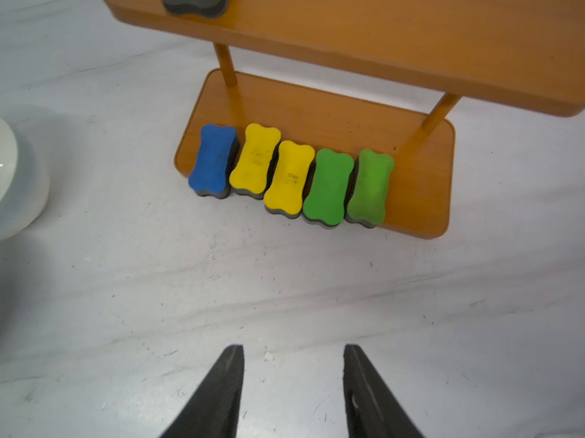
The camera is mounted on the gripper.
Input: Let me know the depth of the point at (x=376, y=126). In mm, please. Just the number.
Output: 285
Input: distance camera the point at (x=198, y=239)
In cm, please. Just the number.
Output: 25.5
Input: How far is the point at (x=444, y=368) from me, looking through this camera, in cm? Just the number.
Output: 22.7
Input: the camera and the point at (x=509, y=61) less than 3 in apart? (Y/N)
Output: N.
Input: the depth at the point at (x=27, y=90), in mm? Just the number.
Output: 303
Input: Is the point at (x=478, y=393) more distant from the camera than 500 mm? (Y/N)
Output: N.
